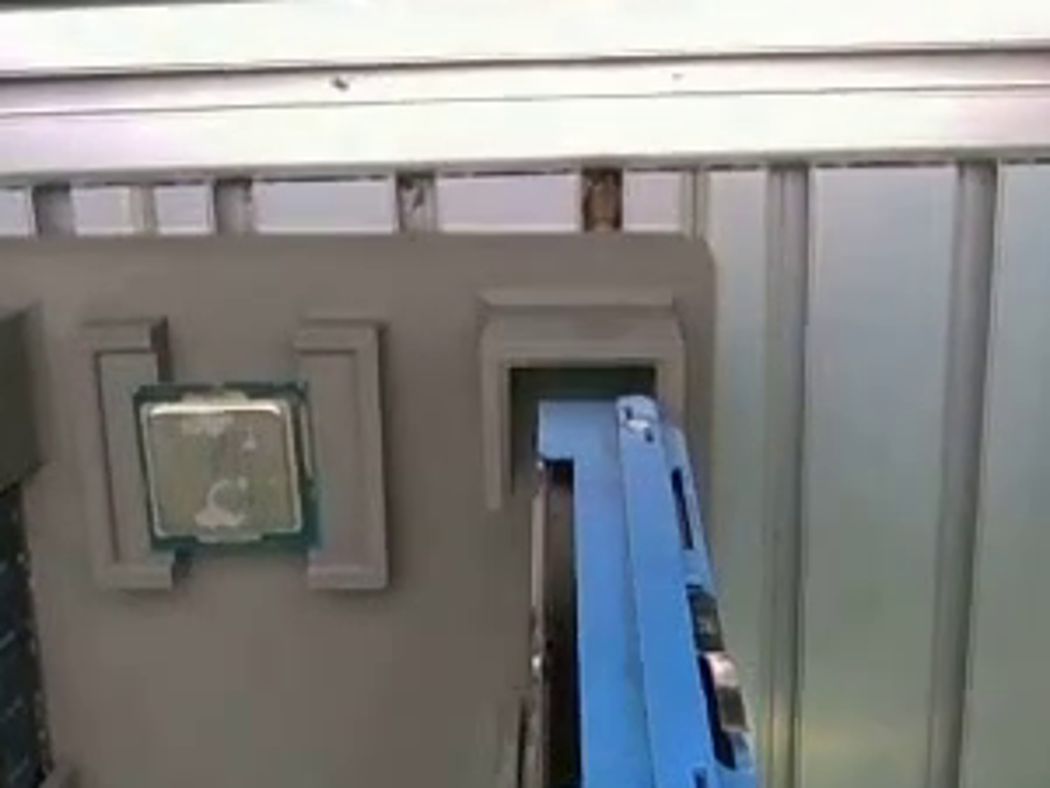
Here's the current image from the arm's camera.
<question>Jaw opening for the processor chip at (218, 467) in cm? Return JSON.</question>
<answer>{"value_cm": 3.6}</answer>
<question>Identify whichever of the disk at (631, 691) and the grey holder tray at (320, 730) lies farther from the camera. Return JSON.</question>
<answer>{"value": "grey holder tray"}</answer>
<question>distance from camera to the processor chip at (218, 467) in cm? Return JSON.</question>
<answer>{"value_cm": 29.5}</answer>
